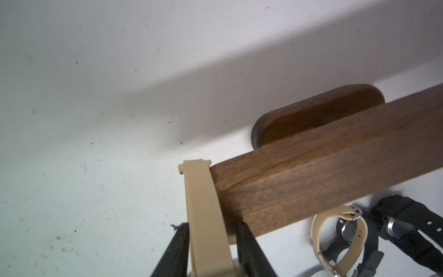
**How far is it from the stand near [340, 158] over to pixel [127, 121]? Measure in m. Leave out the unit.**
0.164

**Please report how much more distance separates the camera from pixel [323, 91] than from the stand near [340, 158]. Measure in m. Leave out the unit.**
0.074

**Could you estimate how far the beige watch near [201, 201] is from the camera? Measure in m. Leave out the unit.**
0.084

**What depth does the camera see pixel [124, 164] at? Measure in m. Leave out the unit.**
0.159

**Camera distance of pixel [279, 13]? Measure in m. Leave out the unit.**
0.147

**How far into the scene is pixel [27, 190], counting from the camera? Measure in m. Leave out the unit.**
0.152

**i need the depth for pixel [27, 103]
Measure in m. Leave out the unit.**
0.135

